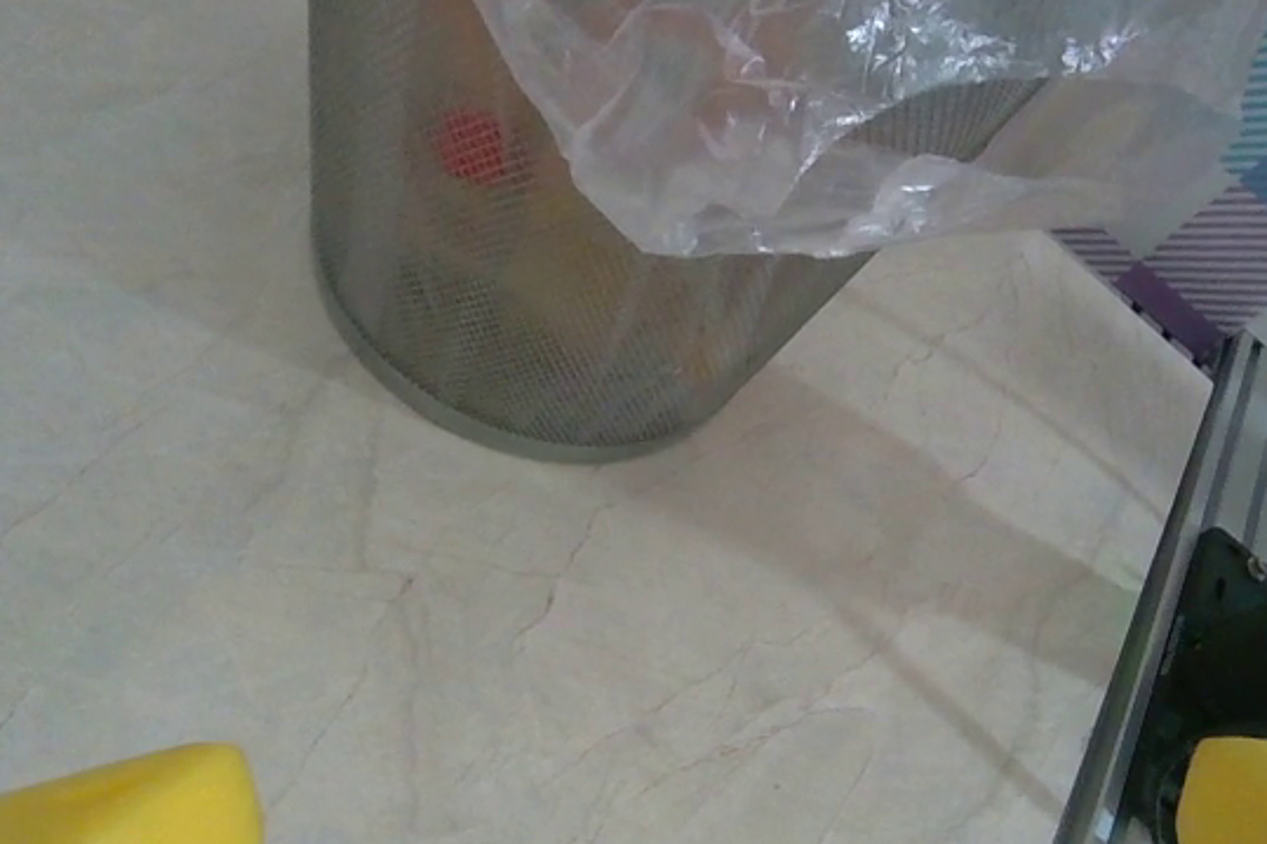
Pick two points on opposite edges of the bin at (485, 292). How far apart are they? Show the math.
Actual span ≈ 19.4 cm
Edges: (310, 51), (722, 400)
Apparent span = √((722 - 310)² + (400 - 51)²) = 540 px
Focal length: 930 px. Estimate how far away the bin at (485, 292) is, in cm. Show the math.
Distance = focal length × actual span / apparent span = 930 × 19.4 / 540 = 33.4 cm
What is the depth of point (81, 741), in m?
0.28
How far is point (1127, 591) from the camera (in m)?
0.50
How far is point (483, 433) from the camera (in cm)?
38.6
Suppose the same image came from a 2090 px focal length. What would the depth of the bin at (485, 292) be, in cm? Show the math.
Distance = focal length × actual span / apparent span = 2090 × 19.4 / 540 = 75.1 cm
